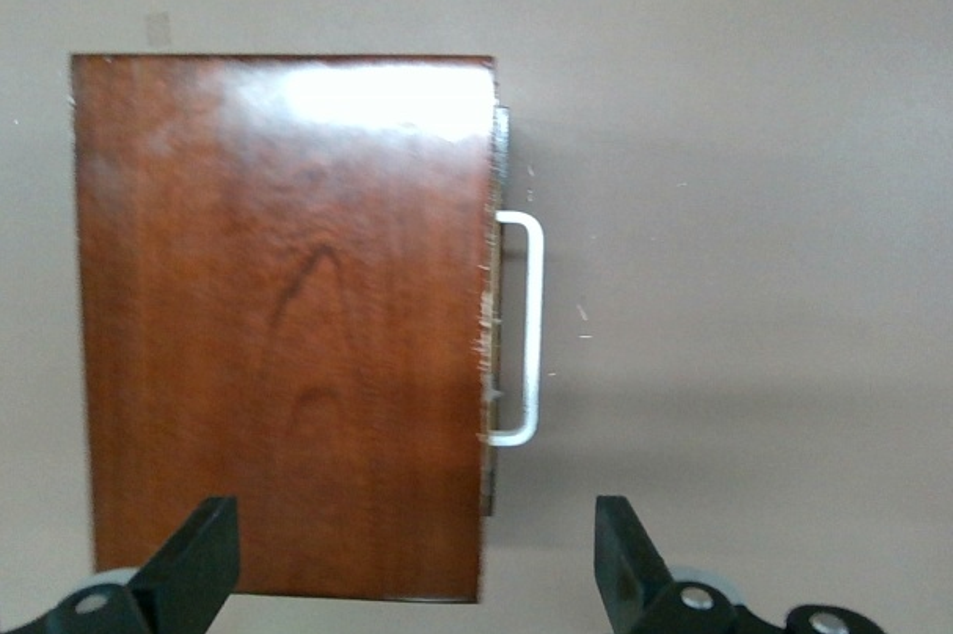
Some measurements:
Query: Along the line the hand is pointing, how far ahead of the fingertips does the box seen at (286, 324) lie?
Result: 213 mm
Query: To line the hand up with the box seen at (286, 324), how far left or right, and how far up or down?
Result: Left by 94 mm, then up by 17 mm
